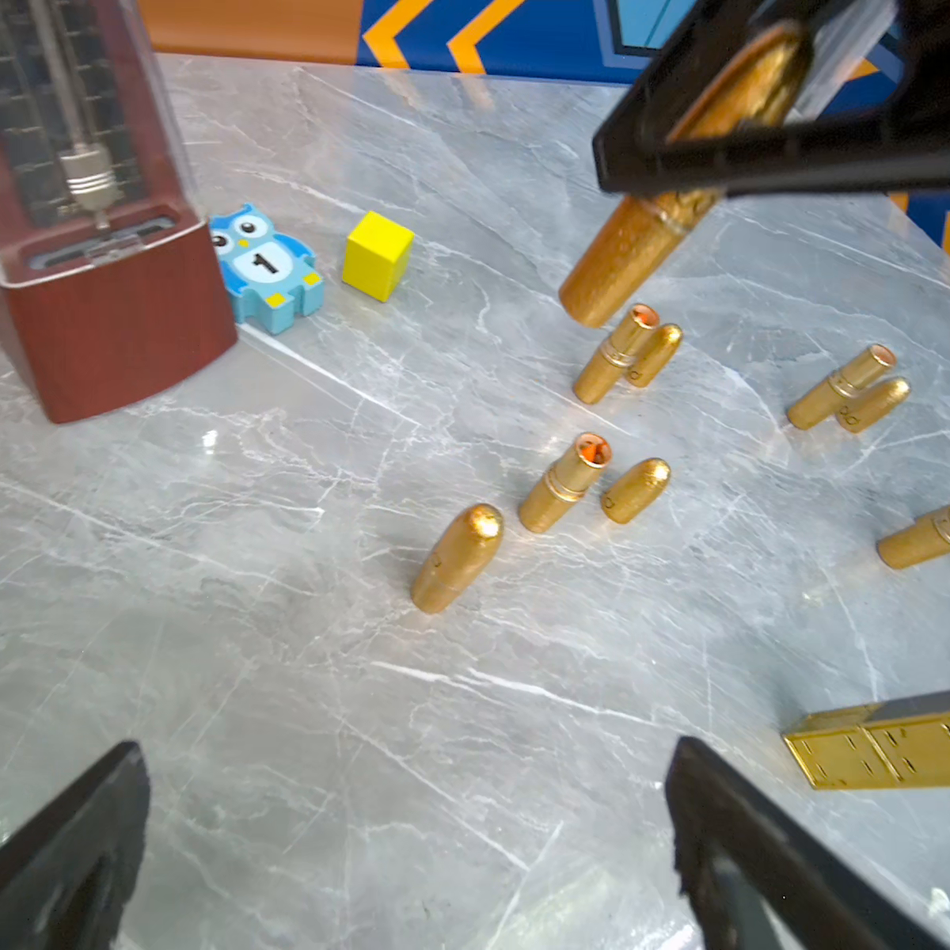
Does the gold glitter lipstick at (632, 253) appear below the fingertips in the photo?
no

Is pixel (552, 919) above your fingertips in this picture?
no

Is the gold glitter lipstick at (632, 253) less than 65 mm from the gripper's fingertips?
no

